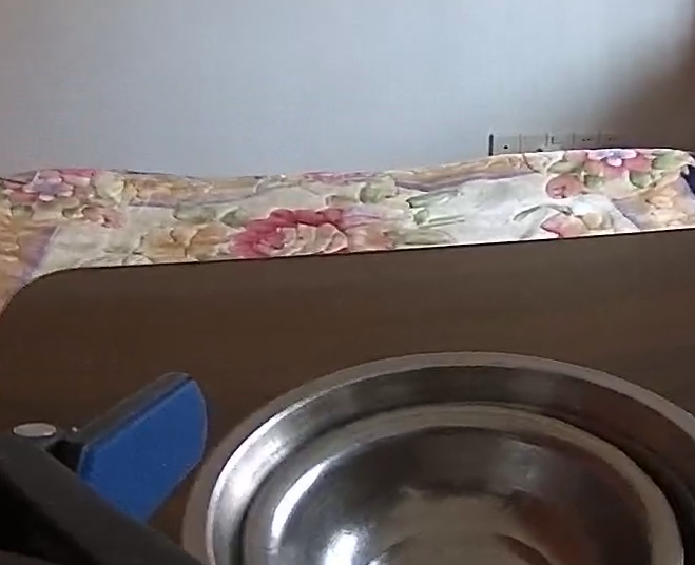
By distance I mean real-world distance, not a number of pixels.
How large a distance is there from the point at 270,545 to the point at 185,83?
205.5 centimetres

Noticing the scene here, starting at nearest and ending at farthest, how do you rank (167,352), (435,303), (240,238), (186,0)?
(167,352), (435,303), (240,238), (186,0)

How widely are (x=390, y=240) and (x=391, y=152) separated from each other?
3.419 ft

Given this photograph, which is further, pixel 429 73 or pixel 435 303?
pixel 429 73

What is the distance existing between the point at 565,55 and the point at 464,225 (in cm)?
111.1

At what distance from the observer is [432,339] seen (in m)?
0.470

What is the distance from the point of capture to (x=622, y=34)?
84.46 inches

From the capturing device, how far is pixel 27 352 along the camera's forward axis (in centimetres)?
47.5

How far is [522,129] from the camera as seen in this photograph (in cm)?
225.3

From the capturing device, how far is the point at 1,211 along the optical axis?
50.27 inches

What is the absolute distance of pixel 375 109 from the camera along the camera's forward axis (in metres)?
2.208

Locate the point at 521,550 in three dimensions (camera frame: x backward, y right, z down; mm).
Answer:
(-254, 57, 92)

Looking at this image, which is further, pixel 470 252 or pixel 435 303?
pixel 470 252

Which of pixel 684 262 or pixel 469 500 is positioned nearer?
pixel 469 500

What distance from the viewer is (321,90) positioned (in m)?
2.178

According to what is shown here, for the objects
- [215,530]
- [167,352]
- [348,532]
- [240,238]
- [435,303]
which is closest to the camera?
[215,530]

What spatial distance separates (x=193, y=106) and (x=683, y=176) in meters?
1.355

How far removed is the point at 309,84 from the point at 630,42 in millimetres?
952

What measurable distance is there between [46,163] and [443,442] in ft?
7.197

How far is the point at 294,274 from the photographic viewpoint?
0.557 meters

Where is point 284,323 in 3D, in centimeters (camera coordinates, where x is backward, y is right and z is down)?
(-49.5, -4.0, 2.6)

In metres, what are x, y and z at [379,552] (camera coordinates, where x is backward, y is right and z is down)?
(-0.258, 0.009, 0.092)

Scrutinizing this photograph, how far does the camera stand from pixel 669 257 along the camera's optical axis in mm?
558
